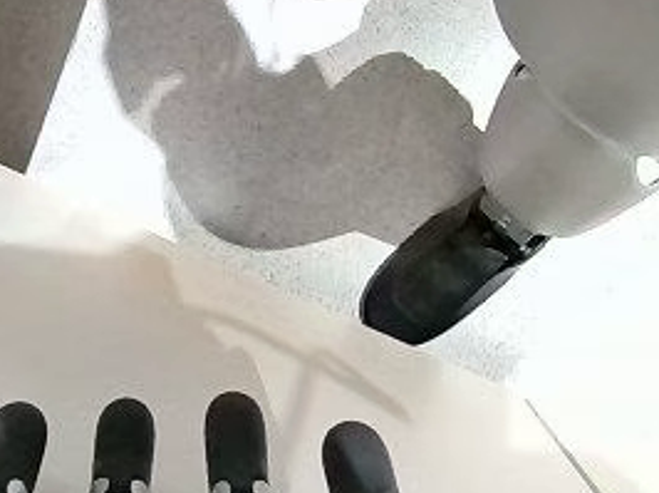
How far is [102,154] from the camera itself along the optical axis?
22.93 inches

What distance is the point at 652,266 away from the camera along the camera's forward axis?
1.982 feet

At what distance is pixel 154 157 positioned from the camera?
58.2 centimetres

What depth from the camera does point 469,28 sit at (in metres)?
0.569

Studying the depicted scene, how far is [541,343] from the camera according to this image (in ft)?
1.985

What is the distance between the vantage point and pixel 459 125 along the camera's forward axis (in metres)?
0.583

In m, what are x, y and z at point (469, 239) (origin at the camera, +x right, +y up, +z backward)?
(0.089, 0.004, -0.560)

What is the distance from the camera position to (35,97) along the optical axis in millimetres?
574

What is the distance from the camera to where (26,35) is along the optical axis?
0.563m

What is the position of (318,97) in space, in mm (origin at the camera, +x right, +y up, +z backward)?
(-10, 107, -576)

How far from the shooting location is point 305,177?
0.589 m

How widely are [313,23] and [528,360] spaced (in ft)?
0.934

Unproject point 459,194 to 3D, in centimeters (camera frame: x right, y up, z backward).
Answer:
(8.8, 3.6, -59.6)

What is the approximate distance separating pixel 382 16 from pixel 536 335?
0.821 feet
